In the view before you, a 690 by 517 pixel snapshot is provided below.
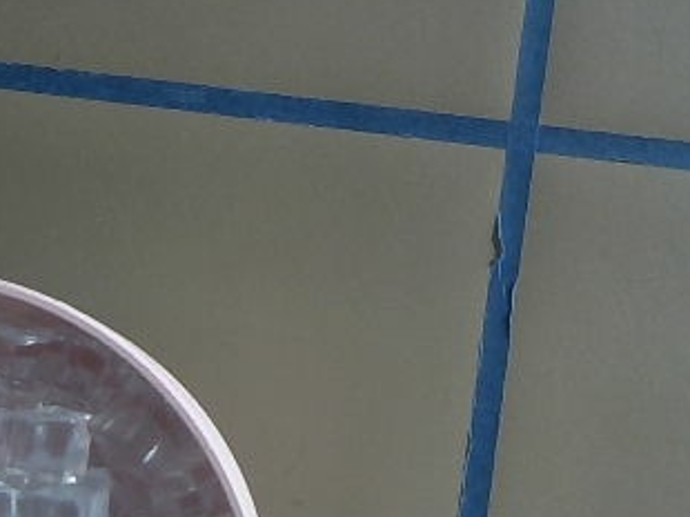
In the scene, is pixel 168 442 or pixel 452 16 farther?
pixel 452 16

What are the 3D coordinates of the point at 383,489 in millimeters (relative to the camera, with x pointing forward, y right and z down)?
(369, 14, 83)

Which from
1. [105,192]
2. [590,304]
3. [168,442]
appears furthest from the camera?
[105,192]

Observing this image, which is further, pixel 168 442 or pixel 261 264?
pixel 261 264

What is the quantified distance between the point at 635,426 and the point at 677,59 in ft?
0.433

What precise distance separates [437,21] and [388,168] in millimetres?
56

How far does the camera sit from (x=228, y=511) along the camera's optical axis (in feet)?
1.049

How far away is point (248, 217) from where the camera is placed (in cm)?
37.8

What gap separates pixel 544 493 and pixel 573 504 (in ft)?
0.036

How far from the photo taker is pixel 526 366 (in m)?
0.364

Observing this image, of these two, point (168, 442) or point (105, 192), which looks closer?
point (168, 442)

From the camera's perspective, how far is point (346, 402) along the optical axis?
1.220 ft

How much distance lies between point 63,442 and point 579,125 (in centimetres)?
20.5

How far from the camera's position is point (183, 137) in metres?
0.382

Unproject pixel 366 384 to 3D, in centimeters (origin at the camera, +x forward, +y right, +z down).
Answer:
(37.1, 0.8, 4.5)

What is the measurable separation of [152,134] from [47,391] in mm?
103

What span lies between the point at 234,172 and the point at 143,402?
0.095m

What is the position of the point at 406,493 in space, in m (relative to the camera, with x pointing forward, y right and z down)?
(0.368, 0.022, 0.084)

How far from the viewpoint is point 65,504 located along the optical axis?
0.322m

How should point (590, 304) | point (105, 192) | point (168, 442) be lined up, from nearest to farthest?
point (168, 442)
point (590, 304)
point (105, 192)

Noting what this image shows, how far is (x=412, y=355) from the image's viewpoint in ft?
1.212

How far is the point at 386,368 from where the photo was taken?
370 mm

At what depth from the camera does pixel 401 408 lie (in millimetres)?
369
